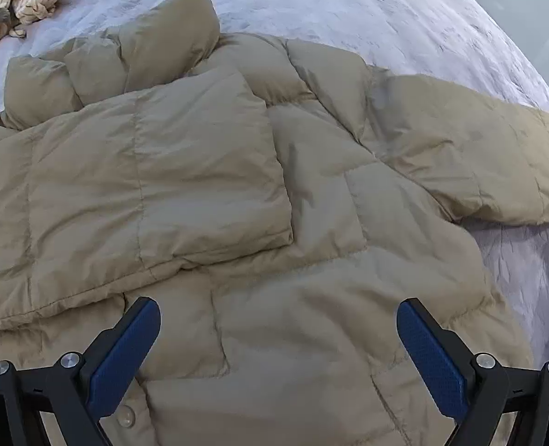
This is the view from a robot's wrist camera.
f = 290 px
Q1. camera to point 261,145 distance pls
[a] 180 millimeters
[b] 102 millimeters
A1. a

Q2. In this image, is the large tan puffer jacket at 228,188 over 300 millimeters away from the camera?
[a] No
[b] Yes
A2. a

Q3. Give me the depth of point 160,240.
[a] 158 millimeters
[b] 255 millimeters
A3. a

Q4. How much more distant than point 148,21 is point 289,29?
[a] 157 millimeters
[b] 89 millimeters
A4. b

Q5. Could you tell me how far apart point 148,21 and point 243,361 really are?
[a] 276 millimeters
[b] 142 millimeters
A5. a

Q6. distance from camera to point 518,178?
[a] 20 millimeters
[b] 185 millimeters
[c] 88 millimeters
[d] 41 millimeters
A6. b

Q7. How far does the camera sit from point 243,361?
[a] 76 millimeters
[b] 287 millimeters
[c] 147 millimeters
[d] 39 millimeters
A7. c

